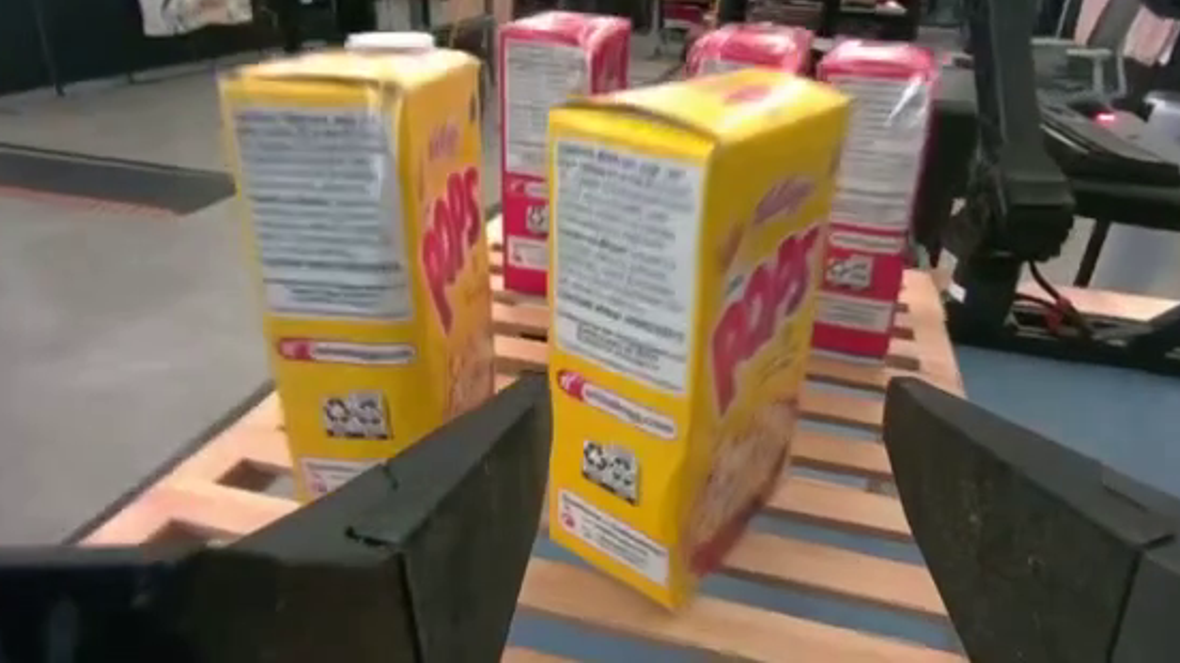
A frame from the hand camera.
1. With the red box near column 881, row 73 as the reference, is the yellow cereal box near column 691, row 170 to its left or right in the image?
Left
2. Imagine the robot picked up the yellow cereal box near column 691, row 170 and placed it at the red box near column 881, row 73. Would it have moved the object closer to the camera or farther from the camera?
Farther
